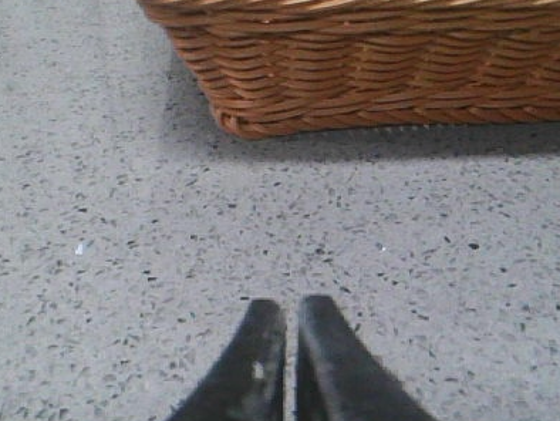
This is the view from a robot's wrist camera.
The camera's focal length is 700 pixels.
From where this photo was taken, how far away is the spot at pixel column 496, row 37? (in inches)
It's 8.0 in away.
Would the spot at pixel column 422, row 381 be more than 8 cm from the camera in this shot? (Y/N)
Y
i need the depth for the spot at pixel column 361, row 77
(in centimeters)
The spot at pixel column 361, row 77 sits about 22.1 cm away.
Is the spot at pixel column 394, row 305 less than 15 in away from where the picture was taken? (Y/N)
Y
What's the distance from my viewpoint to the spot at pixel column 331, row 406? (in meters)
That's 0.082 m.
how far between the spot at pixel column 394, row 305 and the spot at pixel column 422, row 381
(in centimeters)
Looks like 2.5 cm.
